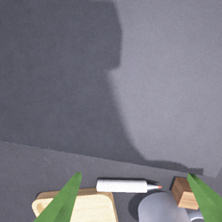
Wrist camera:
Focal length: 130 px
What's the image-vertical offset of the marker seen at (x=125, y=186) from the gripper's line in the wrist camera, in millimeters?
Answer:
down 87
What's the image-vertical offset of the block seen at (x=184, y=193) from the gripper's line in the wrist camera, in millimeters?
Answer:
down 82
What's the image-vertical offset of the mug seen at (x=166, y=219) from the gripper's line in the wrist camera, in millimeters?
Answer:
down 109
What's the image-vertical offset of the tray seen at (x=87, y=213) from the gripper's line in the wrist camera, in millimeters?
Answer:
down 165
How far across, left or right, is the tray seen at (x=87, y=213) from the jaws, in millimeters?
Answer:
left 73
